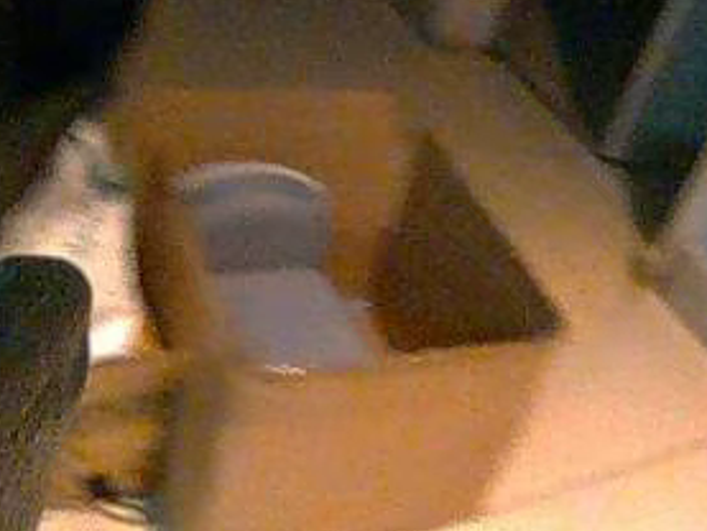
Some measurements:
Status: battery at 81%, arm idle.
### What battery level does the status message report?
The status message reports a battery level of 81%.

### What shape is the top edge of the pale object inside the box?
Curved, like a shallow arch.

### depth from camera for the cardboard box at pixel (294,335)
98.2 centimeters

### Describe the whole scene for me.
An open brown cardboard box sits in the middle of a blurry, warmly lit view, with a pale greyish object inside it. A dark, rounded shape comes in at the left edge, and there is something whitish behind it. The upper corners of the photo are mostly dark.

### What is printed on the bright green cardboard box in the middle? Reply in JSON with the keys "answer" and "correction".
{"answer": null, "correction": "The cardboard box is brown, not bright green, and no printing can be made out on it."}

